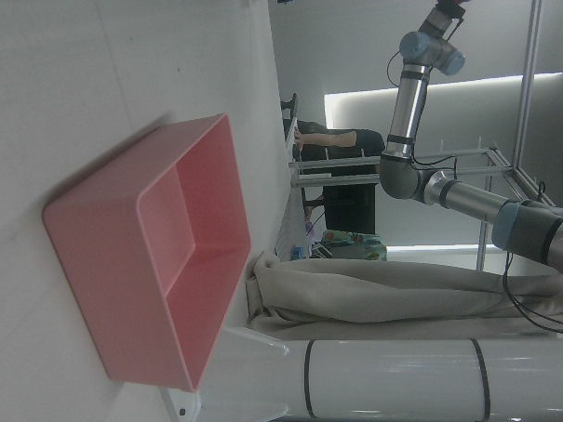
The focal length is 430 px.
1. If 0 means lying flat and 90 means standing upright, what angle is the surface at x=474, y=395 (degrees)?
87
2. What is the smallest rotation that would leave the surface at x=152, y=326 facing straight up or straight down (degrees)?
84
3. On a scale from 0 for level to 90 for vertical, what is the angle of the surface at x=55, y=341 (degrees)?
0
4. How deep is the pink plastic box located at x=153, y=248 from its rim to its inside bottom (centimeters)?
10
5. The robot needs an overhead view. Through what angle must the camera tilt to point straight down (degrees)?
80
